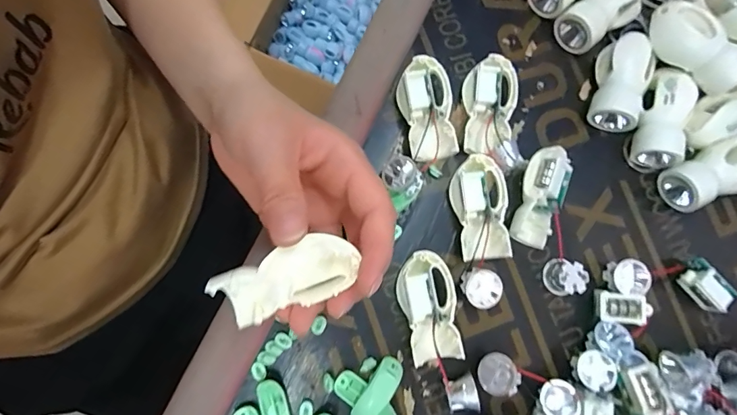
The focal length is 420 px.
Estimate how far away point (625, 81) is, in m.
0.278
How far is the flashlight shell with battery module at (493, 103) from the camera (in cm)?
28.3
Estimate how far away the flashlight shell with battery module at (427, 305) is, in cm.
26.0
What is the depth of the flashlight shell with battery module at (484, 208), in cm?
27.2
